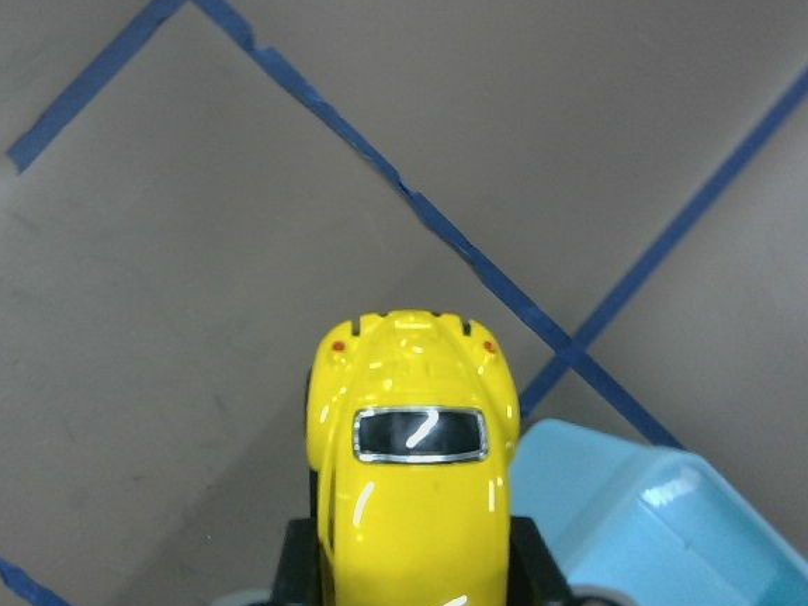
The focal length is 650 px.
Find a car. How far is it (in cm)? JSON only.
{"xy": [412, 418], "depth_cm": 13.7}
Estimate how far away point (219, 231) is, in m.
0.280
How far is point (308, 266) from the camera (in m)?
0.287
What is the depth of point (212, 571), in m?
0.292
